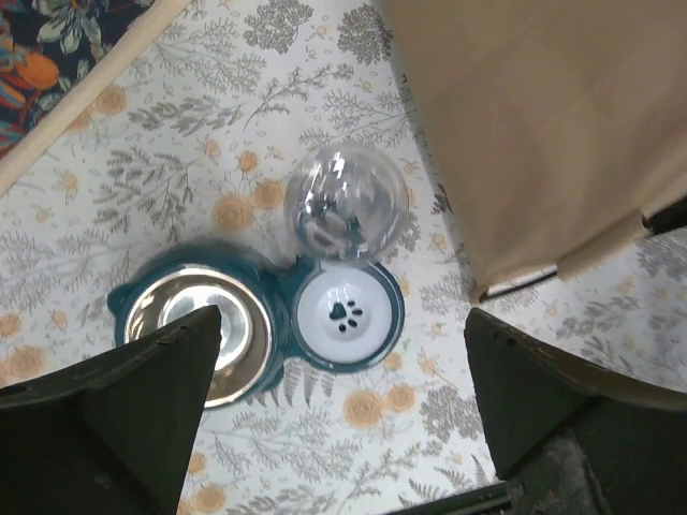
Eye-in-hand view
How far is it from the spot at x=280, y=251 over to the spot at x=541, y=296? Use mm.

284 mm

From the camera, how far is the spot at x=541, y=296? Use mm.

453 mm

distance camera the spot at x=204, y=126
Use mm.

413 mm

